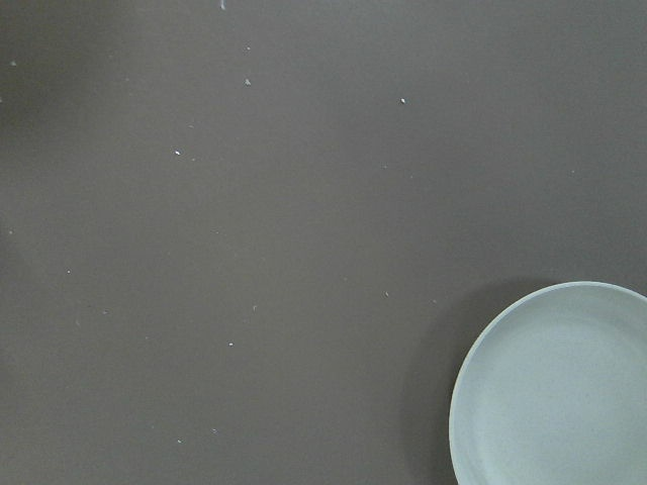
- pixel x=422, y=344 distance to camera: 333 mm
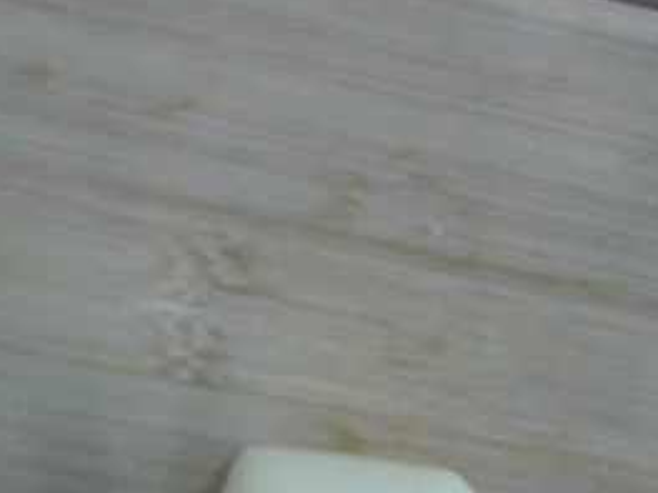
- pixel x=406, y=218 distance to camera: 156 mm
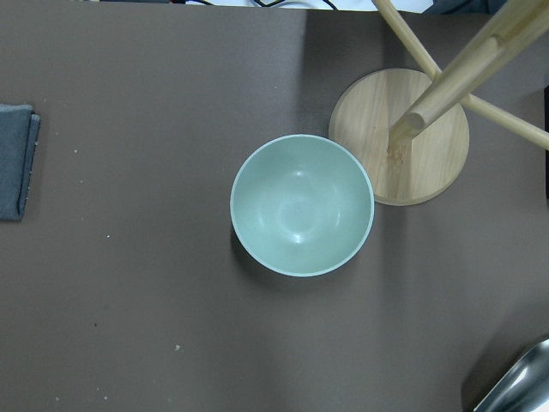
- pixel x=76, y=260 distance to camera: 421 mm
